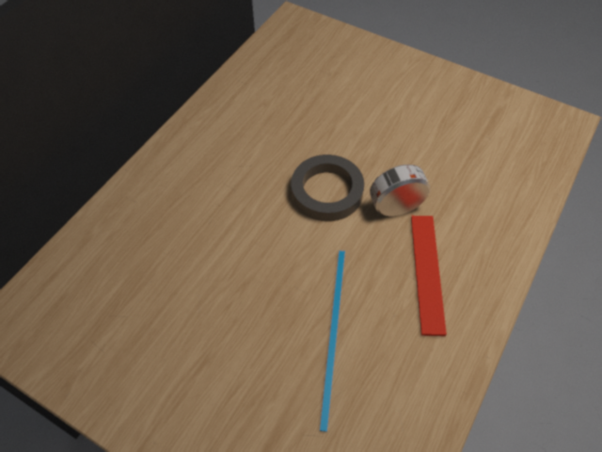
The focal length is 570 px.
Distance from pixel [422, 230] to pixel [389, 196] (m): 0.08
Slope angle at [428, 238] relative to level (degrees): 0
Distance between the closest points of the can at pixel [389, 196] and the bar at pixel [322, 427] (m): 0.08
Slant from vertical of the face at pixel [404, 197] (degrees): 0
